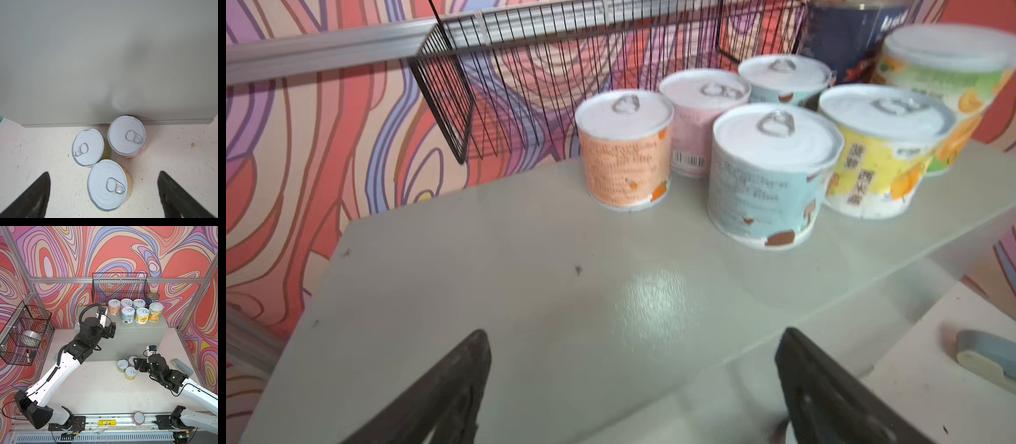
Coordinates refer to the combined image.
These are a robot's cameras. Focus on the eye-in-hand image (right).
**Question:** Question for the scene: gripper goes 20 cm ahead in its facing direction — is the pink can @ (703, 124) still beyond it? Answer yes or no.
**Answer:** no

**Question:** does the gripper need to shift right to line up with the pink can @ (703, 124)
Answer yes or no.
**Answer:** yes

